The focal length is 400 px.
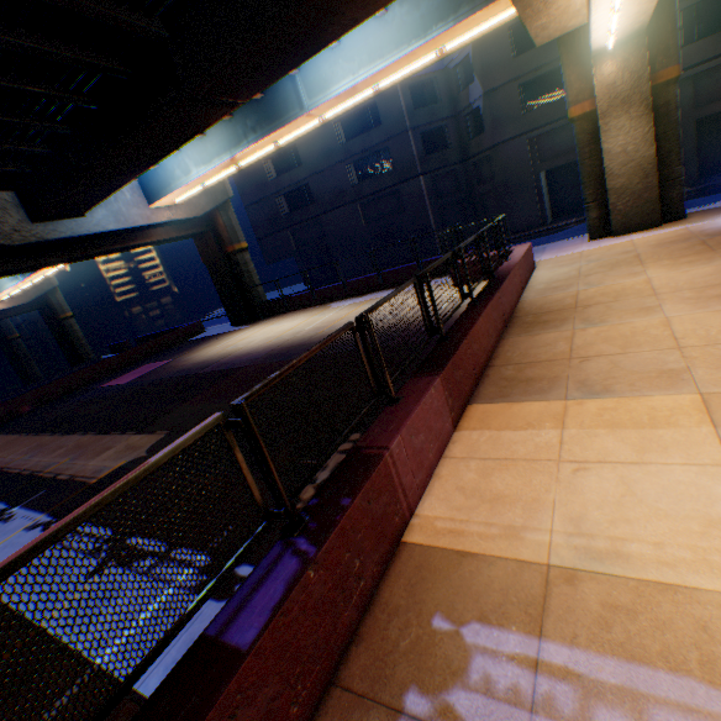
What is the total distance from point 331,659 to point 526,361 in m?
6.04

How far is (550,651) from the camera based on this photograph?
2.89m

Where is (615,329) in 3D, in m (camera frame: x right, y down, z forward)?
(4.90, -0.61, 7.65)

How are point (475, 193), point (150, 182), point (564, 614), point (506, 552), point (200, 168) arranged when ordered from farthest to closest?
point (475, 193) > point (150, 182) > point (200, 168) > point (506, 552) > point (564, 614)

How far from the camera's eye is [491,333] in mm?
8546

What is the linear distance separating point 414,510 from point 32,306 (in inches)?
1845

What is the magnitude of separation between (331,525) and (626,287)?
31.9ft

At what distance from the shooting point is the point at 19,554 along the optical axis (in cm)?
209

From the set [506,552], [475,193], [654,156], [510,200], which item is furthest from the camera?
[475,193]

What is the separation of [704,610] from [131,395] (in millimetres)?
18033

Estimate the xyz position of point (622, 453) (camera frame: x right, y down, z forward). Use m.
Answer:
(2.98, 1.05, 4.51)

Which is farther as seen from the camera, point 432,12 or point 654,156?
point 654,156

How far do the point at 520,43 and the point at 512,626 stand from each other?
98.9ft

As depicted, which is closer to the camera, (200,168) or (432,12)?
(432,12)

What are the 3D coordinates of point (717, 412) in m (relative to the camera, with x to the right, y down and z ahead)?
(4.17, 0.61, 4.65)

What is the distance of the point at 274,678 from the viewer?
8.86ft

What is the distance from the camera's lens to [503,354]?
8177mm

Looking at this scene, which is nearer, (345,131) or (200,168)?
(200,168)

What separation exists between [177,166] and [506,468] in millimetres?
19528

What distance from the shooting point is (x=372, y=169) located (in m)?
30.5

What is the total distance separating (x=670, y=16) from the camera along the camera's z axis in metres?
12.6

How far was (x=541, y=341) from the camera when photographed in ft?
26.9

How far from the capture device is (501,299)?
968cm
